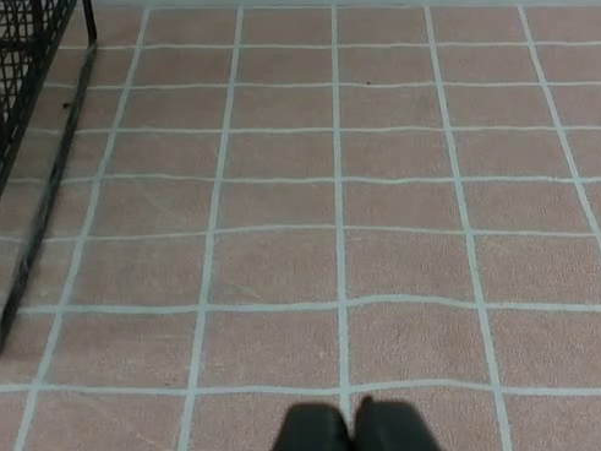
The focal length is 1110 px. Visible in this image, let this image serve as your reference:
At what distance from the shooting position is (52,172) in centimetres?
47.5

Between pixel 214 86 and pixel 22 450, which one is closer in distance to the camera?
pixel 22 450

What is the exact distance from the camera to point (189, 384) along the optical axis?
0.37 meters

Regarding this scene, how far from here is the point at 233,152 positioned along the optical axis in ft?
1.60

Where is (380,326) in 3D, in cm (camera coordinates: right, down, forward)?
(2.8, 3.6, 39.3)

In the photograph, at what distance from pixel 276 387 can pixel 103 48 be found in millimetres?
260

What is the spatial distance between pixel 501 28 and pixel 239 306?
25.0 centimetres

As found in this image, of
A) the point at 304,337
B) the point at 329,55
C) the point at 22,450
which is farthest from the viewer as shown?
the point at 329,55

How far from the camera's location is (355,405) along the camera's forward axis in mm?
364

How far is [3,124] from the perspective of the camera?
0.40 m

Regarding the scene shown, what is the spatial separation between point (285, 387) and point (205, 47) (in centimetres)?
24.8

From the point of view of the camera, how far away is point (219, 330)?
395 millimetres

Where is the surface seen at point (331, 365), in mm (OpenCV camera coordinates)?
(10, 48, 379)

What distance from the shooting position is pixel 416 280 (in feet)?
1.35

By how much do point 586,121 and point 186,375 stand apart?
0.23 meters

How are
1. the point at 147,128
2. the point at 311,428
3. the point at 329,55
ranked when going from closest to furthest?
the point at 311,428 < the point at 147,128 < the point at 329,55

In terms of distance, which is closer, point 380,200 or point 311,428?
point 311,428

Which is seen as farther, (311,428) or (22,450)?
(22,450)

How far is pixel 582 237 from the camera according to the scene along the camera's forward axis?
16.93 inches

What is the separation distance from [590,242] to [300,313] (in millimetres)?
118

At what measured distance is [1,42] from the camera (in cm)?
42.2

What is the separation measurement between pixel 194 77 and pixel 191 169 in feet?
0.26

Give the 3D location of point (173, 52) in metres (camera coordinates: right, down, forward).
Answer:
(-0.065, -0.088, 0.563)
